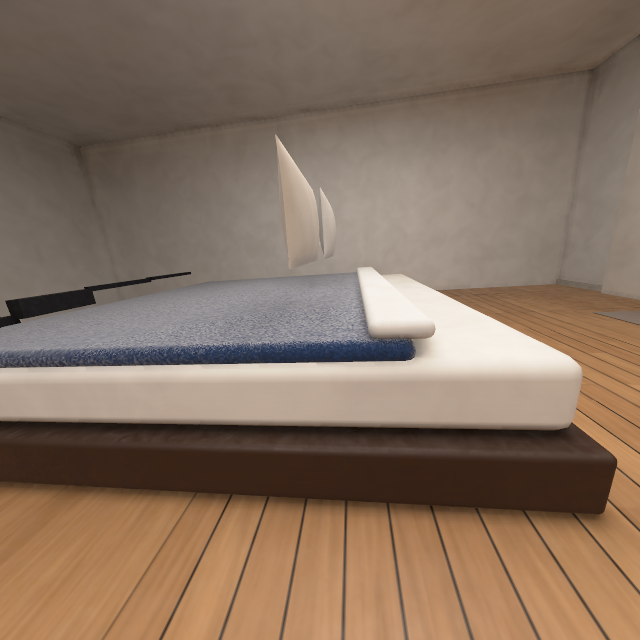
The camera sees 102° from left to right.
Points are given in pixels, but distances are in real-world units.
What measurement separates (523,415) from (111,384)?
141.6 centimetres

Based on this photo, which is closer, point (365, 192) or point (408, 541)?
point (408, 541)

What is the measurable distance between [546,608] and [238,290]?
245.4 centimetres

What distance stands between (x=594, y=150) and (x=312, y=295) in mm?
4981

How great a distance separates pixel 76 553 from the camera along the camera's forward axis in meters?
0.788

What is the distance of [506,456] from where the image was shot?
0.763 metres

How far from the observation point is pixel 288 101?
153.83 inches

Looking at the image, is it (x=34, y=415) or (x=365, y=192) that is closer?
(x=34, y=415)

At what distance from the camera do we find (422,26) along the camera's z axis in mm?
2743

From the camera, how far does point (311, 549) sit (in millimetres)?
751

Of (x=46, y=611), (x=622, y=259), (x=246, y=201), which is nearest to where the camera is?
(x=46, y=611)

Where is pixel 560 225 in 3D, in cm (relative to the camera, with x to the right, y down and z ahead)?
(396.4, -155.8, 423.1)

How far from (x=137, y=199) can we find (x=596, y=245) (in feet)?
25.407

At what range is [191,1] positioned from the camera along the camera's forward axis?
7.530 feet

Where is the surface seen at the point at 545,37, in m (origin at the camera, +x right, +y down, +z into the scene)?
(2.658, -3.330, 3.026)

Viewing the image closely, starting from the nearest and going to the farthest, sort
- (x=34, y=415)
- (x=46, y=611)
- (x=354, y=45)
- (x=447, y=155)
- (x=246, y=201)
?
(x=46, y=611)
(x=34, y=415)
(x=354, y=45)
(x=447, y=155)
(x=246, y=201)

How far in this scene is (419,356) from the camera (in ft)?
2.786

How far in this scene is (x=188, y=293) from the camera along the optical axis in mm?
2507

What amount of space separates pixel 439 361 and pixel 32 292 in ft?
19.300

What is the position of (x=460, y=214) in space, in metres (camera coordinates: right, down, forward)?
(2.388, -1.793, 4.363)

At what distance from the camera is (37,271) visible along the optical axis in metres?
4.106

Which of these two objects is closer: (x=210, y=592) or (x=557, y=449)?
(x=210, y=592)

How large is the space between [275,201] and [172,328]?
4091mm
